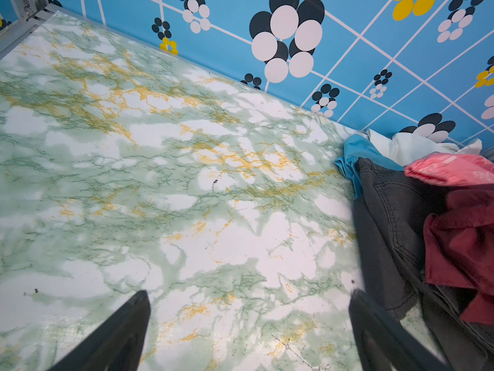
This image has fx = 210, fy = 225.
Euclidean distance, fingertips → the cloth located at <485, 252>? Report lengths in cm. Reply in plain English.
Approximately 40.0 centimeters.
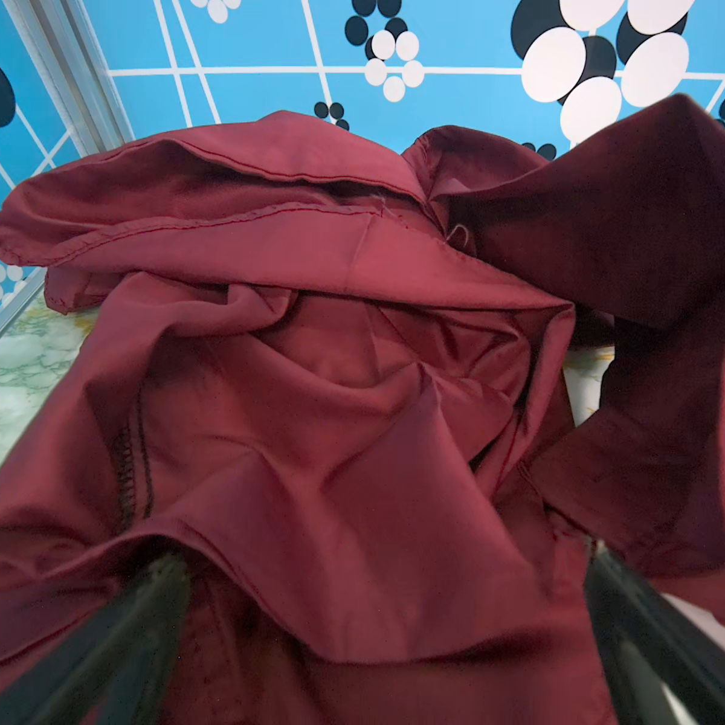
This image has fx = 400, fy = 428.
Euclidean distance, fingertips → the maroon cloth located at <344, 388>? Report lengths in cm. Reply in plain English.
Approximately 6.2 centimeters.
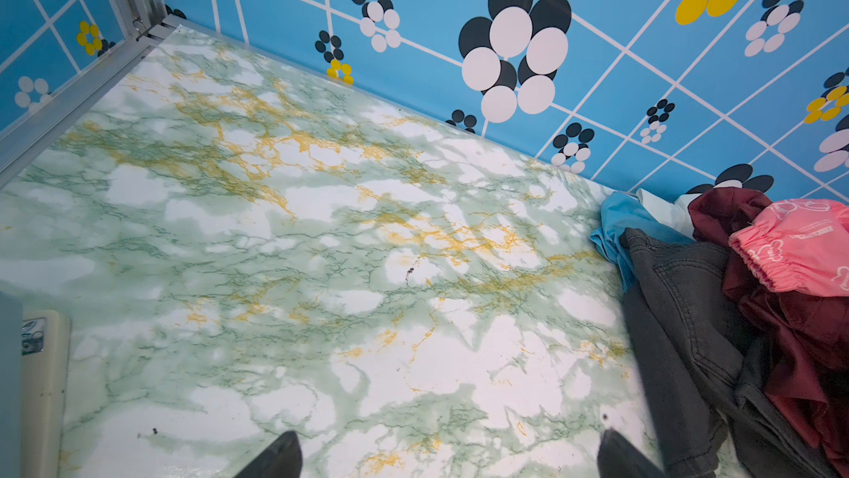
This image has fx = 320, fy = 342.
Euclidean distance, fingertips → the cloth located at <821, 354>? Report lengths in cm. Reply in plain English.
Approximately 42.9 centimeters.
